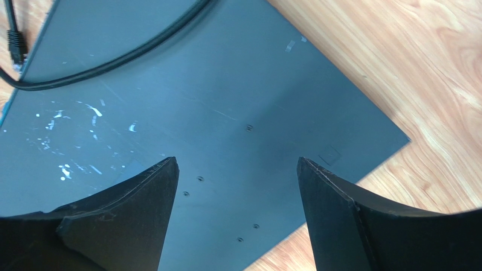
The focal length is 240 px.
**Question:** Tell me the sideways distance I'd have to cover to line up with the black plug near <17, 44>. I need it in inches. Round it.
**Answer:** left 9

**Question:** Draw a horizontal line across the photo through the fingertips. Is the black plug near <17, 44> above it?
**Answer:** yes

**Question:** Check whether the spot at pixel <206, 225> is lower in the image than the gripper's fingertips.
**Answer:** yes

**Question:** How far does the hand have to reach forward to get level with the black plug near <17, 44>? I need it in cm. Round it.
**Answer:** 15

